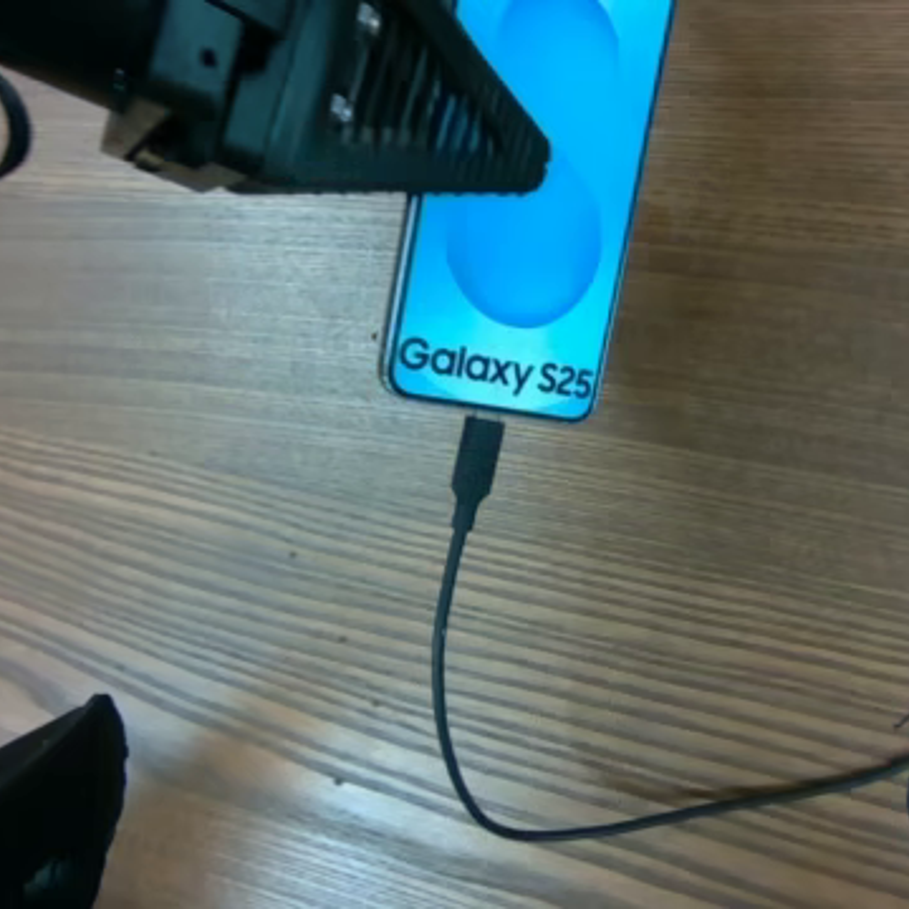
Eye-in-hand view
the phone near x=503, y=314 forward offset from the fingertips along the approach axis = 7 in
